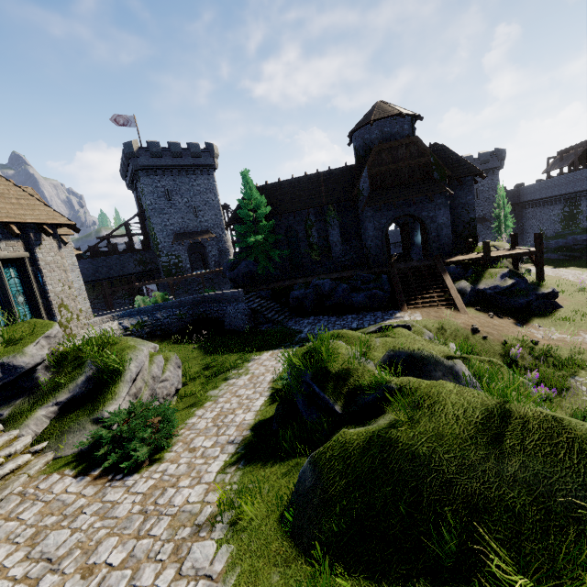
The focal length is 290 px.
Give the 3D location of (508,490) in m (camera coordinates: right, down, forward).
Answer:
(2.66, 2.44, 3.63)

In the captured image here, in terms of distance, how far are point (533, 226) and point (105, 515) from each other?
6498 centimetres

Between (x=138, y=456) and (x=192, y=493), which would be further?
(x=138, y=456)

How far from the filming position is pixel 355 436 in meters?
4.92

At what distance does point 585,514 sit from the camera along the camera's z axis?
3303mm

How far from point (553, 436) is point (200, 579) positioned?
511cm

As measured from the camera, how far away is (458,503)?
12.2ft

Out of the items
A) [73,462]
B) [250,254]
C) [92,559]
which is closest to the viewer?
[92,559]

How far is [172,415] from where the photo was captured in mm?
7832

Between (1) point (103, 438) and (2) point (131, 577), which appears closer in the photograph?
(2) point (131, 577)

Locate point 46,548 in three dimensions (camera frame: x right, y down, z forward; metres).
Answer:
(-4.05, 4.17, 4.81)

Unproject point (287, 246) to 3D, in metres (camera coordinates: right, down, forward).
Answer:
(-0.56, -4.46, 27.69)

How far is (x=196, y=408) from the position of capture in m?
9.24

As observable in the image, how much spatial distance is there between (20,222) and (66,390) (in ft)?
30.0

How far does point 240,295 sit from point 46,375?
12159mm

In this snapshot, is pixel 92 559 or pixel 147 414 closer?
pixel 92 559

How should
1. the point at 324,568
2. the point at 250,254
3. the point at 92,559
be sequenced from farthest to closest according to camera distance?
1. the point at 250,254
2. the point at 92,559
3. the point at 324,568

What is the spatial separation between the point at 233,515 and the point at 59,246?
51.3ft

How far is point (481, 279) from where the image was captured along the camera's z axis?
1820 centimetres

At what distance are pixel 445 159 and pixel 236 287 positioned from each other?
2059 cm

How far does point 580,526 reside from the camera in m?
3.25

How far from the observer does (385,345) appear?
35.6 feet

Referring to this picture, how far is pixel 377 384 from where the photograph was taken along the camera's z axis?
6.21 metres
